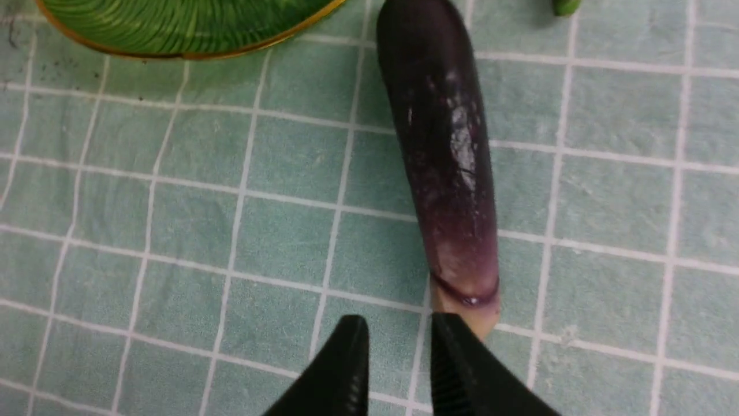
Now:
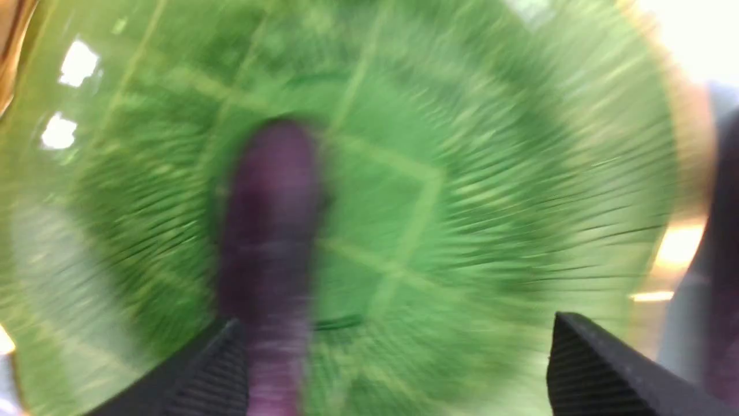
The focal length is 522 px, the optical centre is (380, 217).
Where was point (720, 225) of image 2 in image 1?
out of view
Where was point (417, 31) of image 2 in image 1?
out of view
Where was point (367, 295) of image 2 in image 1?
out of view
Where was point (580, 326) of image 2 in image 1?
on the gripper
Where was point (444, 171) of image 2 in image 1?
out of view
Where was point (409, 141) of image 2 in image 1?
out of view
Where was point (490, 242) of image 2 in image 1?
out of view
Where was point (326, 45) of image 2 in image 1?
out of view
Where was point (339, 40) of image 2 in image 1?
out of view
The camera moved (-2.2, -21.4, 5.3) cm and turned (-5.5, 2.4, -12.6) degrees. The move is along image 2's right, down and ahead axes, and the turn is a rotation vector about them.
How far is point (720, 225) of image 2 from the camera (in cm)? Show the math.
In image 1: out of view, so can't triangulate
Estimated depth: about 19.2 cm
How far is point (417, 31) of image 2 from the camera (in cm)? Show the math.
In image 1: out of view, so can't triangulate
Estimated depth: about 20.9 cm
